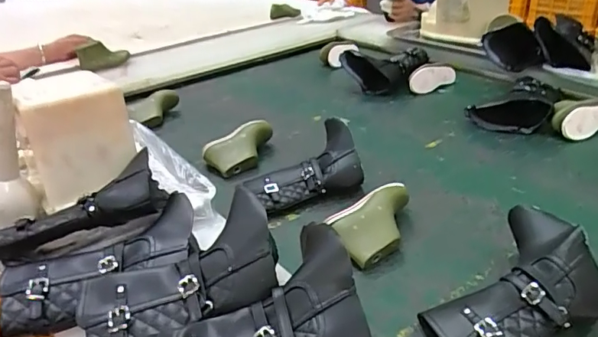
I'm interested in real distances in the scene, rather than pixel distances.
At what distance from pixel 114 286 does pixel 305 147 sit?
595 millimetres

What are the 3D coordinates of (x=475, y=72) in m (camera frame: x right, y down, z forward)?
(0.481, -0.262, 1.309)

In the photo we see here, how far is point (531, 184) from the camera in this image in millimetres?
799

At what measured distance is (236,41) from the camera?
1572 mm

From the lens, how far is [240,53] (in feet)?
4.927

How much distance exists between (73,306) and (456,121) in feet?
2.707

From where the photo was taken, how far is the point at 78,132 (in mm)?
653

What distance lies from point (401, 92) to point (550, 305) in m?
0.769

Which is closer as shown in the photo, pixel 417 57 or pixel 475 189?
pixel 475 189

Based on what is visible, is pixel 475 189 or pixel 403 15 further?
pixel 403 15

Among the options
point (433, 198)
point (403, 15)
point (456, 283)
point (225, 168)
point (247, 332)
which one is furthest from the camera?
point (403, 15)

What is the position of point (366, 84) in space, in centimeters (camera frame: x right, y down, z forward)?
(17.2, -21.2, 121.6)

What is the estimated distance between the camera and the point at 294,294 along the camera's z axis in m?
0.458

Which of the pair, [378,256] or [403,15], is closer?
[378,256]

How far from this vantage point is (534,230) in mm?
588

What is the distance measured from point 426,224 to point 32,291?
527mm

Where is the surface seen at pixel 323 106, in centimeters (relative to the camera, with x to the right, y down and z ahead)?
(5.9, -14.7, 114.3)

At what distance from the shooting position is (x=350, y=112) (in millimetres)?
1103

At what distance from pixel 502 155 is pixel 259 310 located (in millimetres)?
638

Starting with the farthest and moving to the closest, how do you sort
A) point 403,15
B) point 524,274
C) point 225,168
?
point 403,15 → point 225,168 → point 524,274

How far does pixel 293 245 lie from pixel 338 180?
0.449 feet

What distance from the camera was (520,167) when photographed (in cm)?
85.8

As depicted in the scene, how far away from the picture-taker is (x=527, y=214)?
2.004ft
